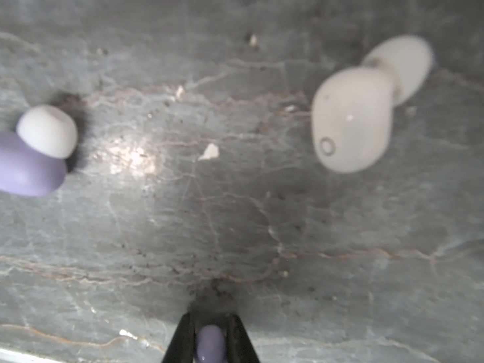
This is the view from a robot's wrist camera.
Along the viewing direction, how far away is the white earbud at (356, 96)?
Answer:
4.6 centimeters
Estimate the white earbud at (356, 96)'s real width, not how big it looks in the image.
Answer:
1.5 centimeters
